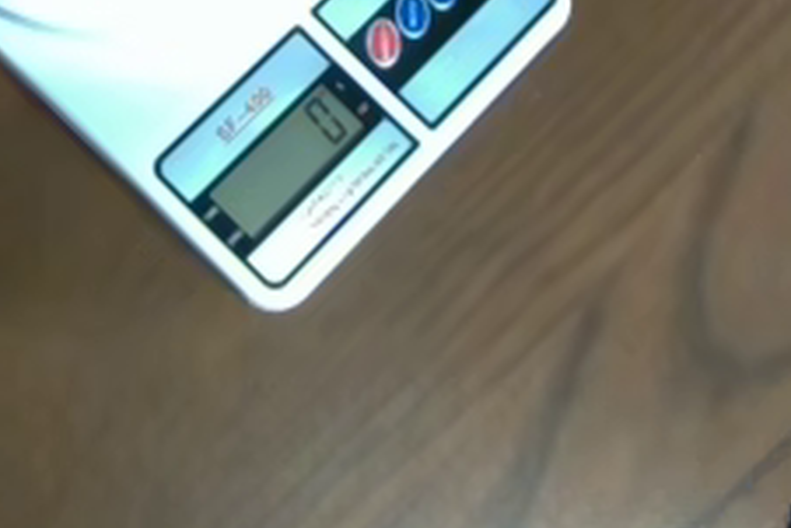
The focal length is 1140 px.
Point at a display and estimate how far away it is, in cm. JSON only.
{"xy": [323, 127], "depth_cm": 36.4}
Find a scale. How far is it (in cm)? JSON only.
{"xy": [267, 64], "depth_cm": 36.6}
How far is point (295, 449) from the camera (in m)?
0.349
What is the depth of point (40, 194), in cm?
37.1
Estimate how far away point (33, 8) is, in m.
0.357
